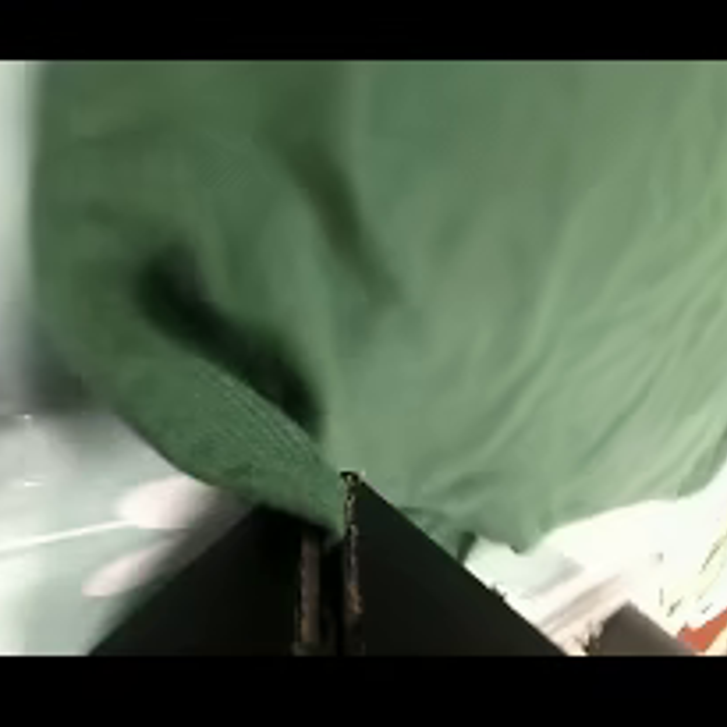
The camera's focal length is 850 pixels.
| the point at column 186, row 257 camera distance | 5.5in |
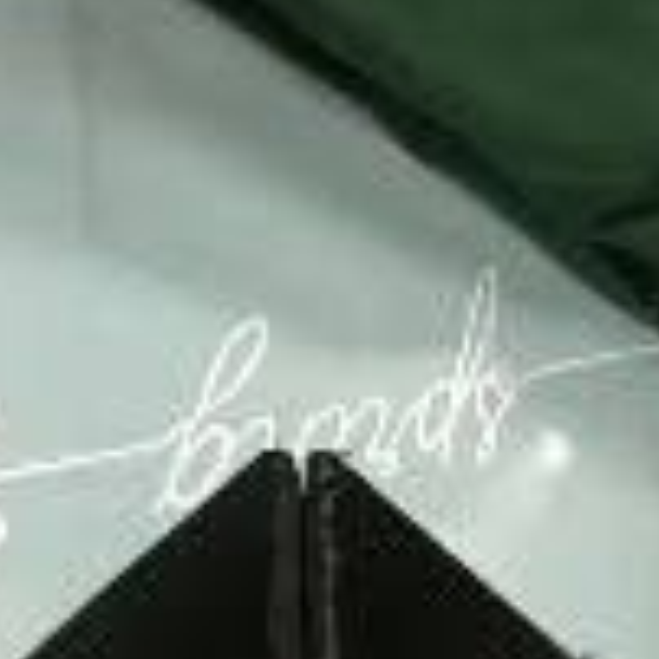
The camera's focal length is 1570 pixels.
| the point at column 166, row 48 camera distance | 12.2in |
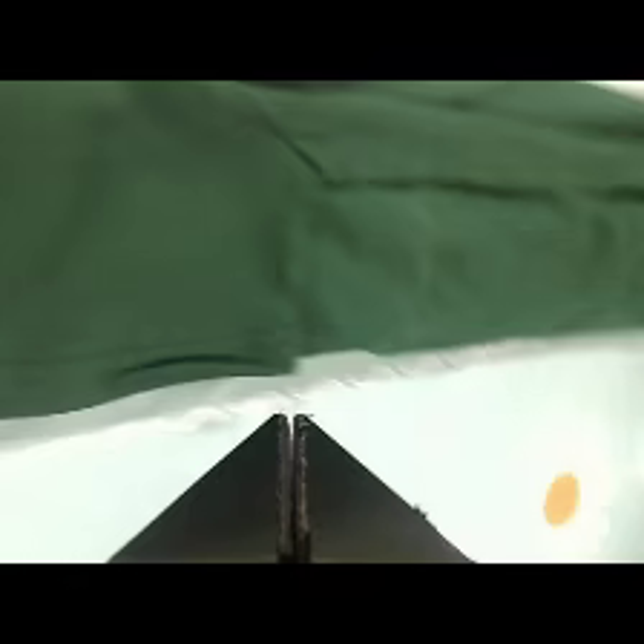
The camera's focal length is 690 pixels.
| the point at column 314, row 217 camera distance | 13.2in |
